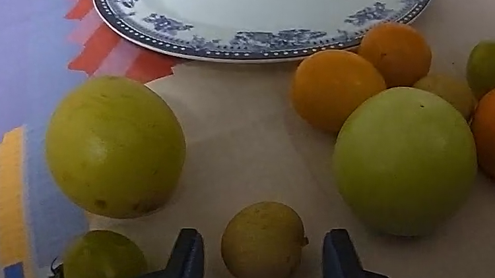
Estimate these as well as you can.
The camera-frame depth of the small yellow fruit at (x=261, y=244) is 11 cm.
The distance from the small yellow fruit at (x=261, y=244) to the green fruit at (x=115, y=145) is 5 cm.
